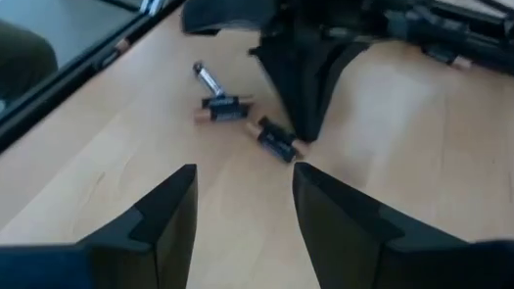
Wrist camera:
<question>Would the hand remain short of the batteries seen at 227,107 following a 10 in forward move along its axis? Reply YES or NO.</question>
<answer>NO.</answer>
